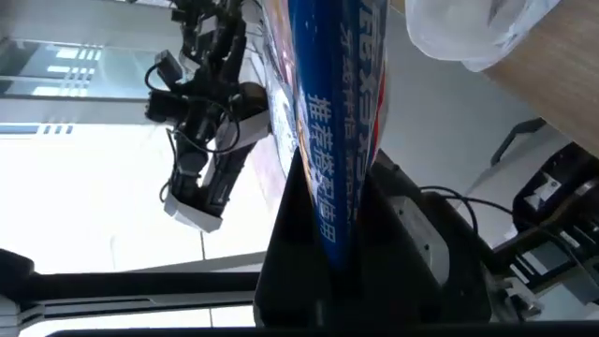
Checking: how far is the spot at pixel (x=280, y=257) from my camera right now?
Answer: 7.8 cm
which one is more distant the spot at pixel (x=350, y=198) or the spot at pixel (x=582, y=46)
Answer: the spot at pixel (x=582, y=46)
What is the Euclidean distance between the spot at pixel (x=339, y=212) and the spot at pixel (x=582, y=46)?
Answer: 33.2 cm
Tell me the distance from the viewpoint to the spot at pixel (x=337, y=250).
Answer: 7.6 cm
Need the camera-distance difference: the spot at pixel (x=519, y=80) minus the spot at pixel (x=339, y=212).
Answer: 24.3 cm
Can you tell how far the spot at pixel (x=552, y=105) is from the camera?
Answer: 28.8 cm
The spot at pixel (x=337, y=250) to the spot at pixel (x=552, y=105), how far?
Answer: 32.5 cm
